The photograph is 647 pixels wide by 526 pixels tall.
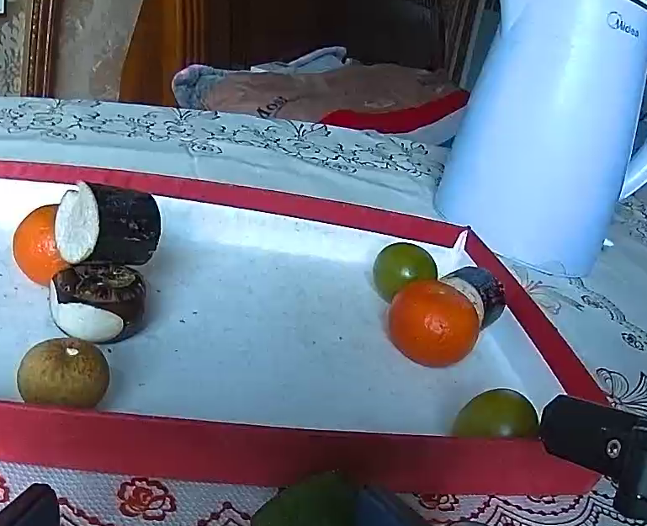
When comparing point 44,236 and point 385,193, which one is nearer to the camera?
point 44,236

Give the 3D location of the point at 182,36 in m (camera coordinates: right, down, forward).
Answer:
(-0.255, -0.444, 1.149)

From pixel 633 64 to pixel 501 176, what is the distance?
0.463ft

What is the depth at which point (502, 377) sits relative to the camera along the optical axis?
11.98 inches

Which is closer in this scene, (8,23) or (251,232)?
(251,232)

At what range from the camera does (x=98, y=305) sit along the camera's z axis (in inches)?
9.15

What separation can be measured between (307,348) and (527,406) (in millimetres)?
102

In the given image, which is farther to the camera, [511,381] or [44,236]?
[511,381]

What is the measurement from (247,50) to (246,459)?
1.312 meters

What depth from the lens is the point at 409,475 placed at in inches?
8.15

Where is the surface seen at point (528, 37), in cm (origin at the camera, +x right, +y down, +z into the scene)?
(15.8, -17.0, 43.5)

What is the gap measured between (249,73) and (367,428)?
1.118 meters

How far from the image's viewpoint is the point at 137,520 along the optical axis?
174 millimetres

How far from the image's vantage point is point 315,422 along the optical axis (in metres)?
0.237

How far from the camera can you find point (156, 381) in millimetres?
233

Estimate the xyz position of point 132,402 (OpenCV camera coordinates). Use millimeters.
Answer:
(-69, 51, 219)

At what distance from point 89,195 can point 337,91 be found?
3.832 feet

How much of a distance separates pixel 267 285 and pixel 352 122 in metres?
0.894

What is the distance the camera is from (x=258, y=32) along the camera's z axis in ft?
4.612

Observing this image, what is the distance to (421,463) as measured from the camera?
0.666 feet

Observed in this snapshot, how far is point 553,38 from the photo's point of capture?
42.5cm

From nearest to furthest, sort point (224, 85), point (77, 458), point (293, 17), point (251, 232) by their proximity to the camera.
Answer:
1. point (77, 458)
2. point (251, 232)
3. point (224, 85)
4. point (293, 17)

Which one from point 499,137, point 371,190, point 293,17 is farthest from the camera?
point 293,17
